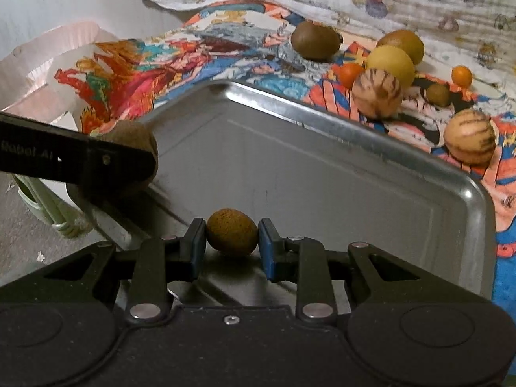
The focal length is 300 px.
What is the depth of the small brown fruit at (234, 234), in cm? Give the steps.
Physical size ≈ 2.7 cm
Edge pixels: (210, 216), (254, 249)
Apparent size = √((254 − 210)² + (249 − 216)²) = 55 px
Distance from the camera = focal length × physical size ÷ apparent size = 300 × 2.7 ÷ 55 = 14.7 cm
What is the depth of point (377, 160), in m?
0.227
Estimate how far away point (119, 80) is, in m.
0.324
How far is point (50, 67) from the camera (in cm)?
26.7
